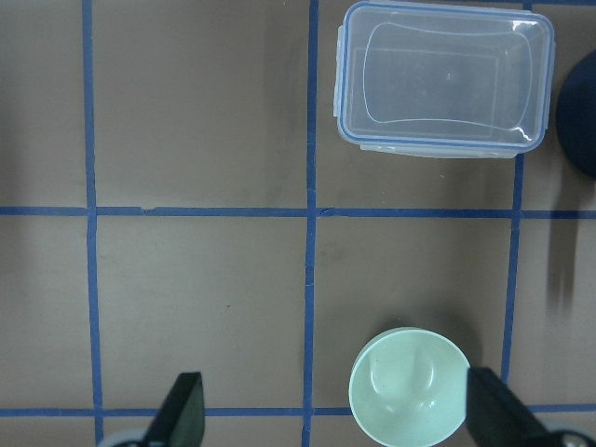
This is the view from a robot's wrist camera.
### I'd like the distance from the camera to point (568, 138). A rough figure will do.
19 in

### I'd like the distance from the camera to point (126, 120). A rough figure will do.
19 in

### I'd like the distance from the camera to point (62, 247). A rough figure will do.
19 in

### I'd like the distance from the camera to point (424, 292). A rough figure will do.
20 in

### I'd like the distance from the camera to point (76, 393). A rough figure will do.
20 in

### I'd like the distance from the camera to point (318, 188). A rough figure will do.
19 in

